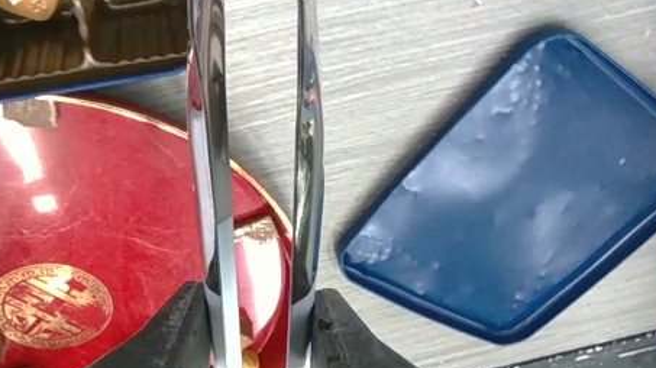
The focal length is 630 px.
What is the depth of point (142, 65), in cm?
23.7
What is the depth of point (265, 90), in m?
0.310
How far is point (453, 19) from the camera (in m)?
0.304
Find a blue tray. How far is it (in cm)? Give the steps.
Pixel: (566, 162)
Opposite edges: (427, 316), (641, 85)
Apparent size = sqrt((641 - 427)^2 + (316 - 85)^2) = 315 px
True size ≈ 19.2 cm
Depth = focal length * true size / apparent size = 630 * 19.2 / 315 = 38.4 cm
